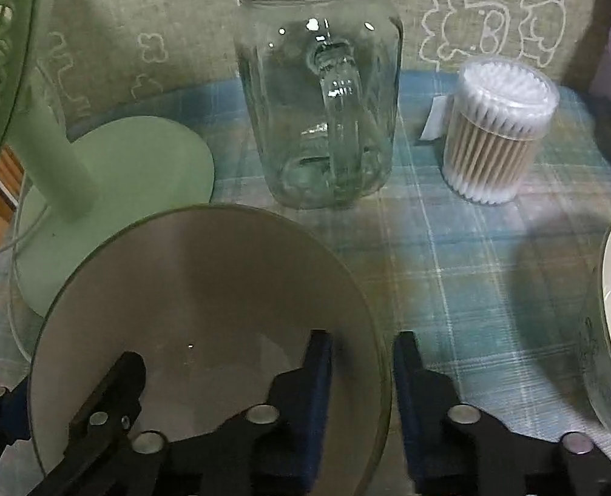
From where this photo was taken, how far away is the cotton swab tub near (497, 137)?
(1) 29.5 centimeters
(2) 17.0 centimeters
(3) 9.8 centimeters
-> 2
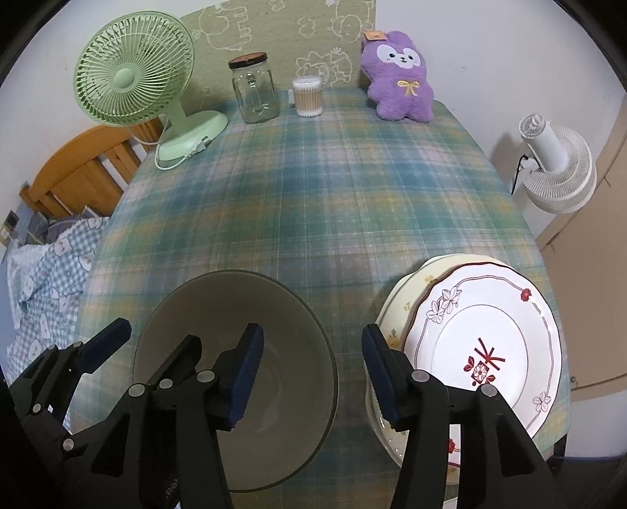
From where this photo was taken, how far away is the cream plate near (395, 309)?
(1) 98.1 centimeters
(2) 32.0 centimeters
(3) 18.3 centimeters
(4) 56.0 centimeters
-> 3
